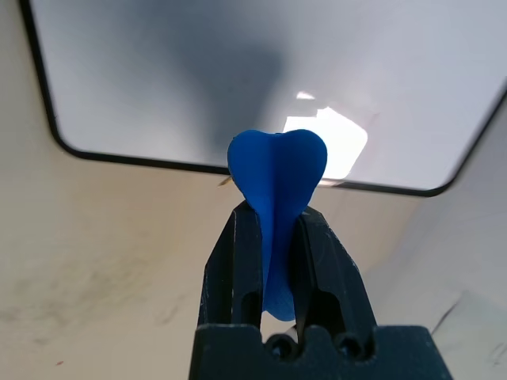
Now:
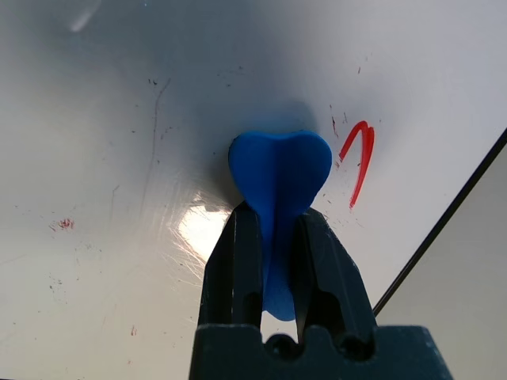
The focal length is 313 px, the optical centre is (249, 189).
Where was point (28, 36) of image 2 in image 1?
out of view
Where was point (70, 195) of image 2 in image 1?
out of view
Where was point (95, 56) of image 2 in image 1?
out of view
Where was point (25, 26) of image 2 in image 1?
out of view
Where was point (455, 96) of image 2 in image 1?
out of view
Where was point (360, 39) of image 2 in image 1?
out of view
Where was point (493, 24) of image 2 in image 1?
out of view
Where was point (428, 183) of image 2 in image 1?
out of view
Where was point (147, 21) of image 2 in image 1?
out of view
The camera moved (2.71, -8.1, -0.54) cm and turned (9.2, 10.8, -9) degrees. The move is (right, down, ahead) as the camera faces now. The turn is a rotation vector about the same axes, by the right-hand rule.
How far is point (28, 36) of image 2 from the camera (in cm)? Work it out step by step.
Match in image 1: out of view, so can't triangulate
Estimated depth ~ 9.3 cm
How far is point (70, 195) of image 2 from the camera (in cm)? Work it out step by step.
Match in image 1: out of view, so can't triangulate
Estimated depth ~ 11.7 cm
